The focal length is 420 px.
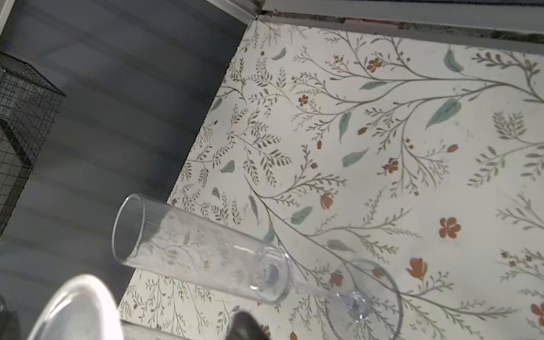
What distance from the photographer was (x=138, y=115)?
68.7cm

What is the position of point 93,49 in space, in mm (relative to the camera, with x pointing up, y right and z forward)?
(175, -274, 602)

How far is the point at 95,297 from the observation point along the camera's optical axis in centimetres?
11.6

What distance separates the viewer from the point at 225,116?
669 mm

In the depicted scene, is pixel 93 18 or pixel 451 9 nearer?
pixel 451 9

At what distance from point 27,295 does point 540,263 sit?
684 millimetres

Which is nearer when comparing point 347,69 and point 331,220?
point 331,220

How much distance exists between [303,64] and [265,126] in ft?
0.30

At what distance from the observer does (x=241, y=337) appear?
0.10 metres

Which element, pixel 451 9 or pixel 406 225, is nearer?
pixel 406 225

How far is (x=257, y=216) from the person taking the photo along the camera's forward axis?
1.843 ft

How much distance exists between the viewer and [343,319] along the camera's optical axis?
1.483ft

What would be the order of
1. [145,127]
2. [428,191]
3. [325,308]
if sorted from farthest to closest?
[145,127] → [325,308] → [428,191]

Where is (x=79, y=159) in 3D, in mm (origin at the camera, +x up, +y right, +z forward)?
(9, -316, 652)

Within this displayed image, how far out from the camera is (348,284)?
45.6 centimetres

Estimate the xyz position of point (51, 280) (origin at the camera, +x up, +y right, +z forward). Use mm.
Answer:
(-192, -383, 698)

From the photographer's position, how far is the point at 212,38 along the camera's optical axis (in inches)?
28.43

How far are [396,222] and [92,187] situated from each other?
18.48 inches

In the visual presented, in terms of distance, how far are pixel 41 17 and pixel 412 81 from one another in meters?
0.48

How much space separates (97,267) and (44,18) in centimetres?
43.2

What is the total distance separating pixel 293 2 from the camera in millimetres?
660

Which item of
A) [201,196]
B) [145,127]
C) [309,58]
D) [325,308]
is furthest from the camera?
[145,127]

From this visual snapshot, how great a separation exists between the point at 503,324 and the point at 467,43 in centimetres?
21.8
